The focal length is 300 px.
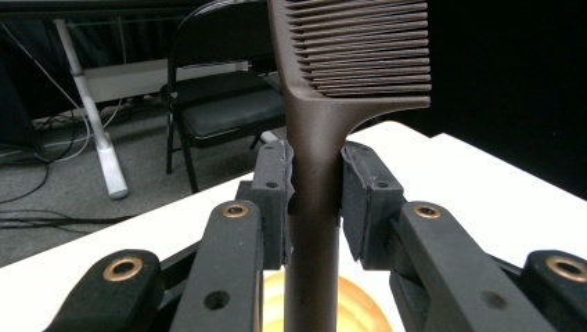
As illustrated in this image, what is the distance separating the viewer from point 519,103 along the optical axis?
0.915 meters

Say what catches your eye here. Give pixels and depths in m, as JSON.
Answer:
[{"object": "cream ribbed wooden pot", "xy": [352, 305], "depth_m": 0.176}, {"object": "dark brown comb", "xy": [316, 139], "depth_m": 0.100}]

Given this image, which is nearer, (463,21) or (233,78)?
(463,21)

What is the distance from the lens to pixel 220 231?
0.066 meters

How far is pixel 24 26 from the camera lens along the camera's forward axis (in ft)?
3.990

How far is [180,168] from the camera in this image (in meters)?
1.406

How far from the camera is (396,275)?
0.076 metres

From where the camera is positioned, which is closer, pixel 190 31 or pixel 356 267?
pixel 356 267

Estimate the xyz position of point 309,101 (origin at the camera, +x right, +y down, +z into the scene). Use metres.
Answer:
(0.005, -0.021, 0.099)

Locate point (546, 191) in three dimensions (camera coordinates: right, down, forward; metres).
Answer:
(0.339, 0.034, 0.400)

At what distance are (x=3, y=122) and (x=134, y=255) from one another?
5.168ft

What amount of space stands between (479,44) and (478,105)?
0.196m

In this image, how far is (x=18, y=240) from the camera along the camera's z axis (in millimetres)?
1041

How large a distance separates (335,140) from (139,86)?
1.557 metres

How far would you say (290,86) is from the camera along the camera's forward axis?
104 mm

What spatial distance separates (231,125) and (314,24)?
0.866 meters

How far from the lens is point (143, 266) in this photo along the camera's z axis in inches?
2.39

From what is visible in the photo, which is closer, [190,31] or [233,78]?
[190,31]
